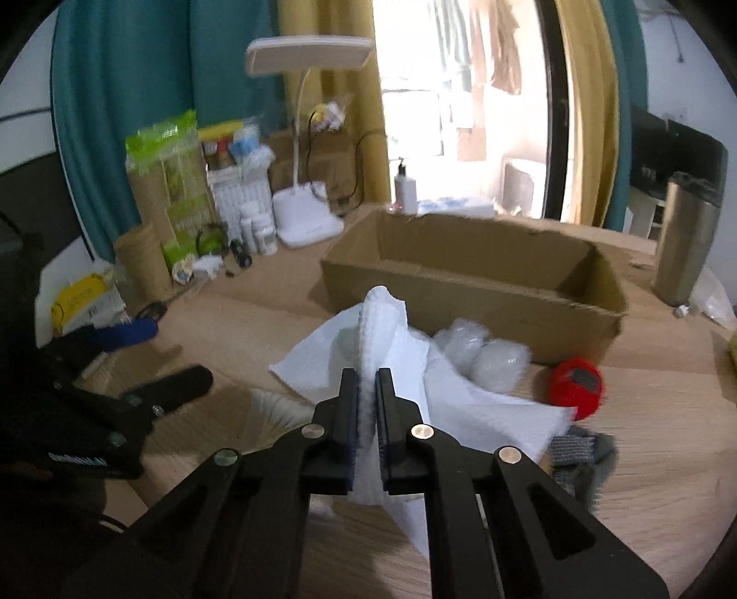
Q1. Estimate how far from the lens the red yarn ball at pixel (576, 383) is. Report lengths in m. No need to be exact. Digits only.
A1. 0.15

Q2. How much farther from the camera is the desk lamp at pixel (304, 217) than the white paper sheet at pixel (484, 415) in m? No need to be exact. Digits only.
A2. 0.31

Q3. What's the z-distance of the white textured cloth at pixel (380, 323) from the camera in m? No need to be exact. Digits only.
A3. 0.14

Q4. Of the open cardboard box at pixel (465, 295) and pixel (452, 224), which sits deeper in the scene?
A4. pixel (452, 224)

